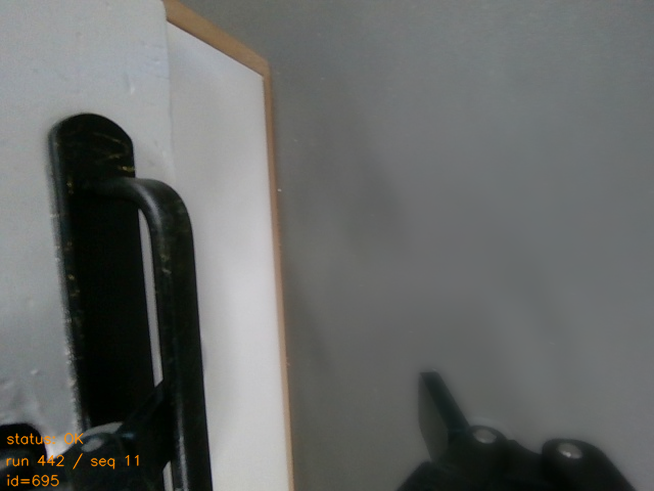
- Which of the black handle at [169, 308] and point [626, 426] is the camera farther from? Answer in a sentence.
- From the camera's viewpoint, the farther of the black handle at [169, 308] and point [626, 426] is point [626, 426].
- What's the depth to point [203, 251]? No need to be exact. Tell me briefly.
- The range from the camera to point [203, 251] is 8 inches.
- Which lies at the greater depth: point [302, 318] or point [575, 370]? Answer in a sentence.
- Measured from the camera, the farther of point [302, 318] and point [575, 370] is point [302, 318].
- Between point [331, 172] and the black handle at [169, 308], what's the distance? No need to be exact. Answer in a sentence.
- A string stretched from point [331, 172] to the black handle at [169, 308] would measure 7 inches.
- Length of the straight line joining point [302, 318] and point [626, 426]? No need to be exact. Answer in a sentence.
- The direct distance between point [302, 318] and point [626, 426] works out to 8 inches.
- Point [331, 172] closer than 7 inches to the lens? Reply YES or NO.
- NO
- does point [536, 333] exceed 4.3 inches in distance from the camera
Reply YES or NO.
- YES
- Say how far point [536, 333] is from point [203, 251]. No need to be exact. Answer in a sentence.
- A string stretched from point [536, 333] to point [203, 251] would measure 8 inches.
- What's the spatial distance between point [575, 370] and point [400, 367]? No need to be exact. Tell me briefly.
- Point [575, 370] and point [400, 367] are 4 inches apart.
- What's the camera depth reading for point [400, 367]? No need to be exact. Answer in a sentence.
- The estimated depth of point [400, 367] from the camera is 11 inches.
